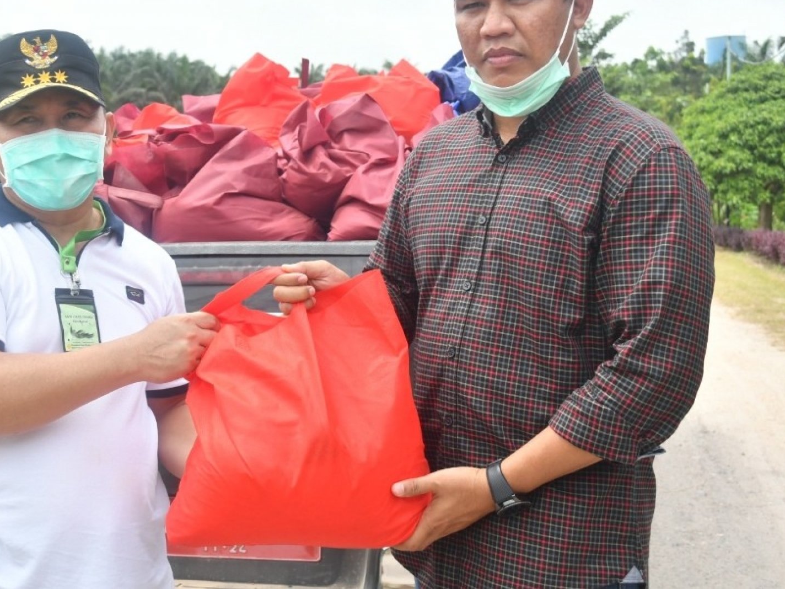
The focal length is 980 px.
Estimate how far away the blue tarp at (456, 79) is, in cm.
479.7
